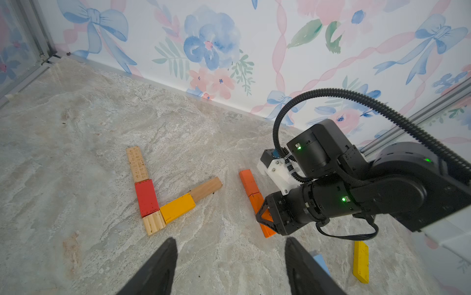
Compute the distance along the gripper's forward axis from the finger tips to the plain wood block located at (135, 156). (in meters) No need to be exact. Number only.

0.23

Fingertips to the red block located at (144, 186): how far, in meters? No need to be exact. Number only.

0.27

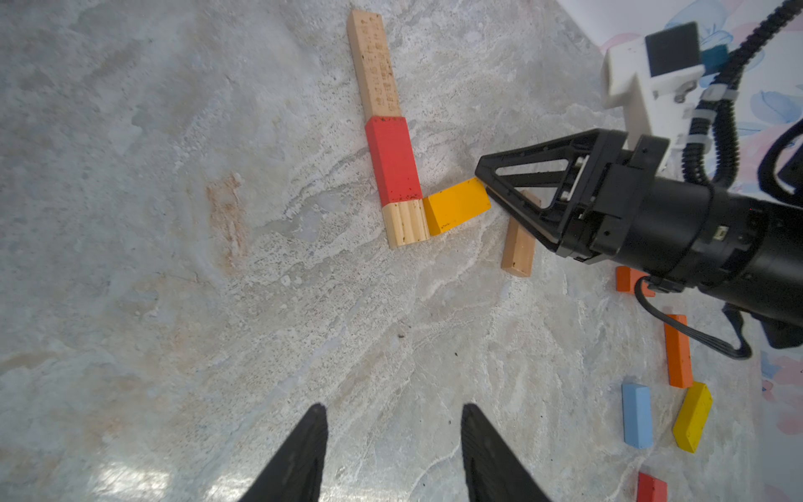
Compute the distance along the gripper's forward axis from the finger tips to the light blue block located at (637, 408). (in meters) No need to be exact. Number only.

0.15

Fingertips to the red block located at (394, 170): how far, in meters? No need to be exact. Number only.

0.15

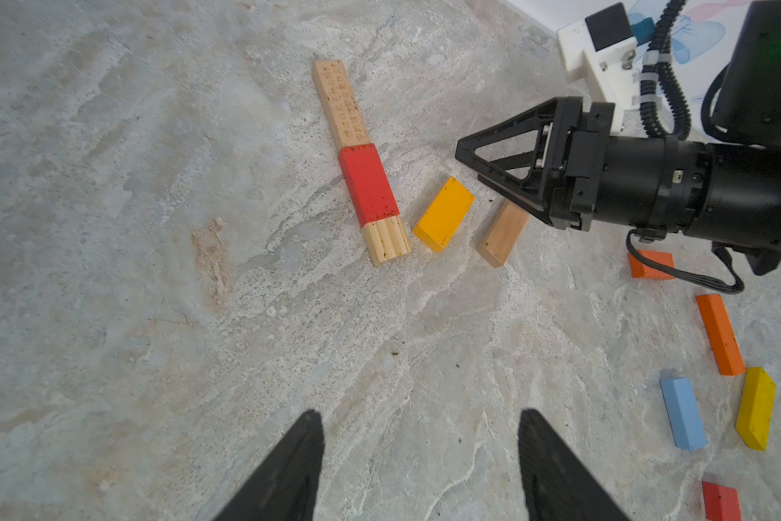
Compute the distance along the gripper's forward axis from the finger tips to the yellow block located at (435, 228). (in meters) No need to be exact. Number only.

0.18

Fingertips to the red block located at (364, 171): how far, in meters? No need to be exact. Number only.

0.20

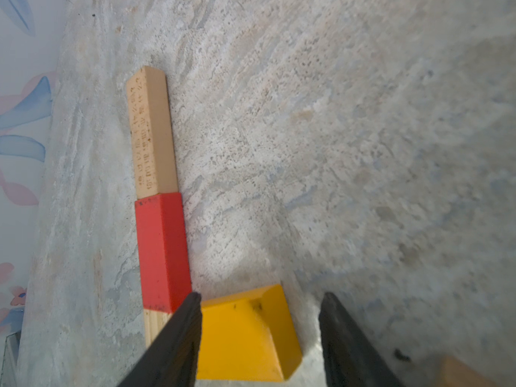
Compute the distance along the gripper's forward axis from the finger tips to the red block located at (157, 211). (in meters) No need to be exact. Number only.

0.05

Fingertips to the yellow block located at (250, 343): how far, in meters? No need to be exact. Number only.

0.02

